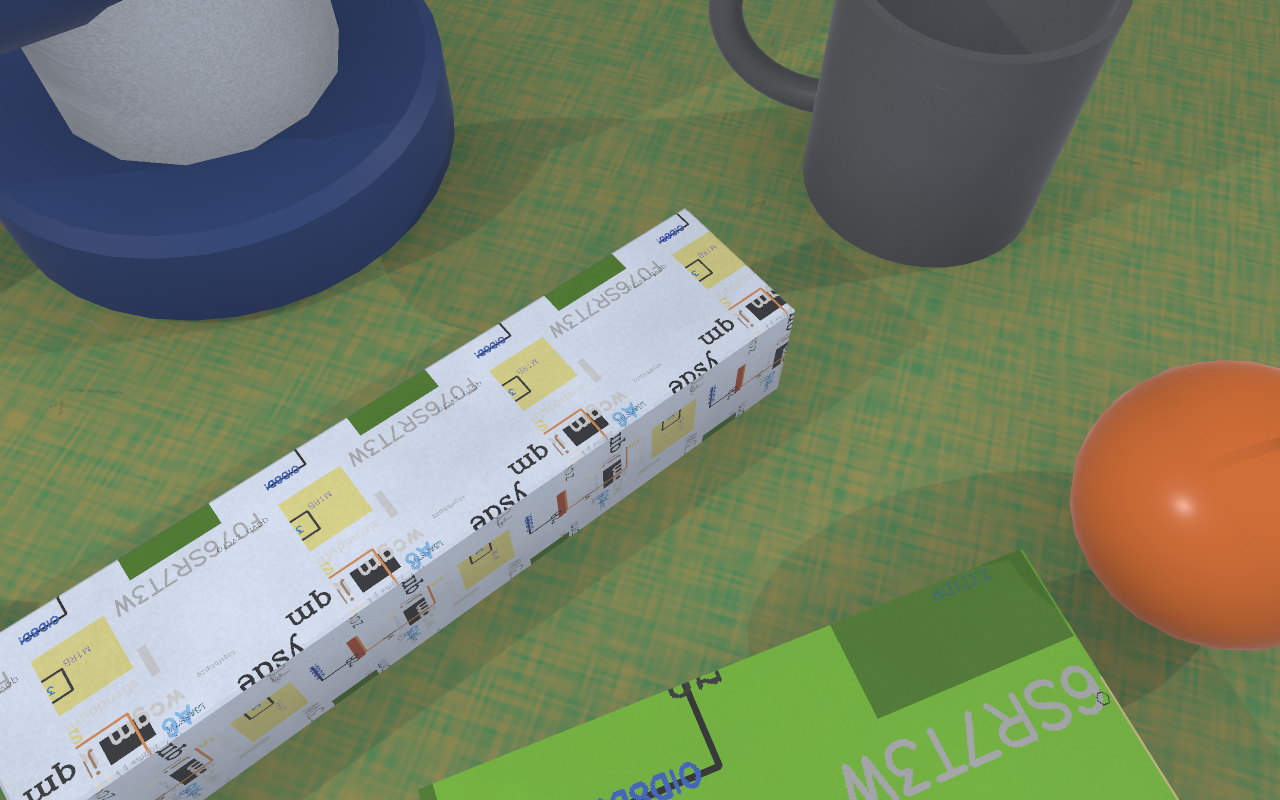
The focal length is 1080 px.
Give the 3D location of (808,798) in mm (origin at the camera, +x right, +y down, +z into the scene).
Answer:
(32, 76, 204)

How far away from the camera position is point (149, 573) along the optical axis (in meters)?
0.222

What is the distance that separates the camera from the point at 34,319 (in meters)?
0.300

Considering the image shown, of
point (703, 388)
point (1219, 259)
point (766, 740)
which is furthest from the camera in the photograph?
point (1219, 259)

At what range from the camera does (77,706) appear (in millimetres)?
208

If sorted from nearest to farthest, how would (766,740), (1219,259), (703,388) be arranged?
(766,740), (703,388), (1219,259)

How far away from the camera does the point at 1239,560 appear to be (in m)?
0.213

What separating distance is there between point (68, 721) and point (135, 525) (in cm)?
7.0

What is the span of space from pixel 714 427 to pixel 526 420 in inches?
2.30

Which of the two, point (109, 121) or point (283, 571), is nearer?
point (283, 571)

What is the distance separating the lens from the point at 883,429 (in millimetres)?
284

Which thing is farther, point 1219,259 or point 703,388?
point 1219,259

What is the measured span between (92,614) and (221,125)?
0.128 m

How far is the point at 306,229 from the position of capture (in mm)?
280

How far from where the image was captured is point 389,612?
229mm

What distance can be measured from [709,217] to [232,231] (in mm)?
134

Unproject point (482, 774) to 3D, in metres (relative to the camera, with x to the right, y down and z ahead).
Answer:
(-0.030, 0.072, 0.206)

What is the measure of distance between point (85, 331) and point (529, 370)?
0.451ft

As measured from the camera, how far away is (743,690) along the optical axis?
21.5cm

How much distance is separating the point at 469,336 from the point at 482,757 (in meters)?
0.114

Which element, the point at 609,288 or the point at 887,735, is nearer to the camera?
the point at 887,735

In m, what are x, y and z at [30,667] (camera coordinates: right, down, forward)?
(-0.120, 0.053, 0.212)

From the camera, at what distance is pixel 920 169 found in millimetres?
281
